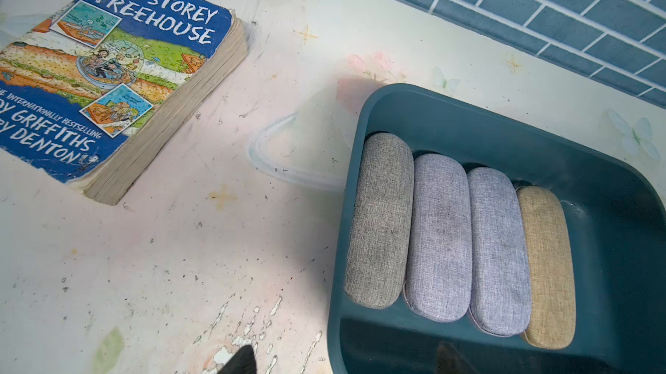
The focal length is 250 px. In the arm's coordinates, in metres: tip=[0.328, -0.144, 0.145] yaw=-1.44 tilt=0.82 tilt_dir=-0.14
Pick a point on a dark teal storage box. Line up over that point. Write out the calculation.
Dark teal storage box: at (631, 362)
Where the gripper would land: (304, 313)
Offset right in the picture ≈ 0.329 m
Offset up in the picture ≈ -0.050 m
Picture right, in the arm's axes = (cos(yaw), sin(yaw)) = (cos(-1.44), sin(-1.44)) = (0.130, -0.991)
Picture up, in the arm's axes = (-sin(yaw), cos(yaw)) = (0.991, 0.130)
Move = offset right × picture right + offset up × picture up = 0.329 × (0.130, -0.991) + (-0.050) × (0.991, 0.130) = (-0.007, -0.333) m
Goal = tip + move = (0.328, -0.144) + (-0.007, -0.333) = (0.321, -0.477) m
Distance to move = √((-0.007)² + (-0.333)²) = 0.333 m
Lined up to begin with (within 0.02 m)? 0.333 ≥ 0.02, so no
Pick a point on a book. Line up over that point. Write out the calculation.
Book: at (111, 72)
Where the gripper would land: (304, 313)
Offset right in the picture ≈ -0.172 m
Offset up in the picture ≈ 0.183 m
Picture right, in the arm's axes = (cos(yaw), sin(yaw)) = (cos(-1.44), sin(-1.44)) = (0.130, -0.991)
Picture up, in the arm's axes = (-sin(yaw), cos(yaw)) = (0.991, 0.130)
Move = offset right × picture right + offset up × picture up = -0.172 × (0.130, -0.991) + 0.183 × (0.991, 0.130) = (0.159, 0.194) m
Goal = tip + move = (0.328, -0.144) + (0.159, 0.194) = (0.487, 0.050) m
Distance to move = √(0.159² + 0.194²) = 0.251 m
Lined up to begin with (within 0.02 m)? 0.251 ≥ 0.02, so no
